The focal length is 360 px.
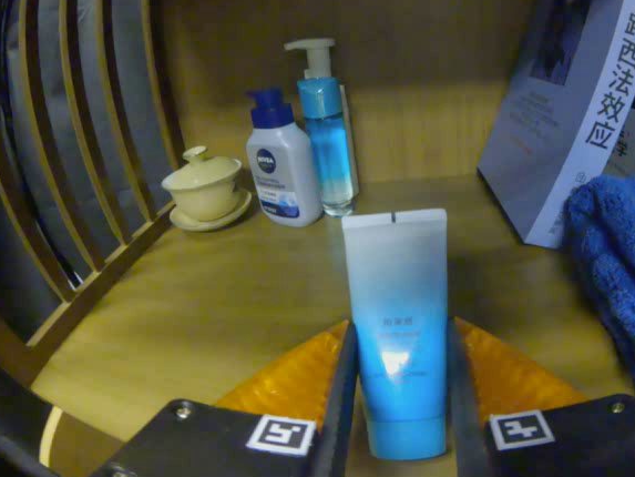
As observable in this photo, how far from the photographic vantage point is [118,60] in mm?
278

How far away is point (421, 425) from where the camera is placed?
0.117 metres

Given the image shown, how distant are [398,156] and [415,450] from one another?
0.331 meters

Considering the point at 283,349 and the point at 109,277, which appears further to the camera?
the point at 109,277

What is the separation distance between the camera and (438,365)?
0.398ft

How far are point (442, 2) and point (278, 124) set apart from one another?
8.40 inches

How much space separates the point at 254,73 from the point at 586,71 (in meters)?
0.313

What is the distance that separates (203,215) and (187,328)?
0.141 metres

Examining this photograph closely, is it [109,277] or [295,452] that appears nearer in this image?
[295,452]

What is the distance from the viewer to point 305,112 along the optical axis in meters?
0.289

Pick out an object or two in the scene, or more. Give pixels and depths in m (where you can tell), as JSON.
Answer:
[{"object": "lidded teacup", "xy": [204, 184], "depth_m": 0.316}, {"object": "blue tube", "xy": [396, 296], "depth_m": 0.122}, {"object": "clear blue pump bottle", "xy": [328, 135]}, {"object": "white pump bottle", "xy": [284, 169], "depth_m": 0.299}, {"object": "wooden countertop", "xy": [206, 307], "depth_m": 0.251}]

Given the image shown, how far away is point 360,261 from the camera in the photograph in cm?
12.4

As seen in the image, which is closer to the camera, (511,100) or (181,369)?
(181,369)

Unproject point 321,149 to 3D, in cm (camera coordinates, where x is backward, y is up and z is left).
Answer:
(-30.7, 8.8, -0.2)

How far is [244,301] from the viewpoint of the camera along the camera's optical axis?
0.253 metres

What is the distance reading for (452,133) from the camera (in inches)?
13.71

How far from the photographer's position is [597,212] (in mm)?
163

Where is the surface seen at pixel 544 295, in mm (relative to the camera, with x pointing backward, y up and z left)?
(-194, -46, -138)
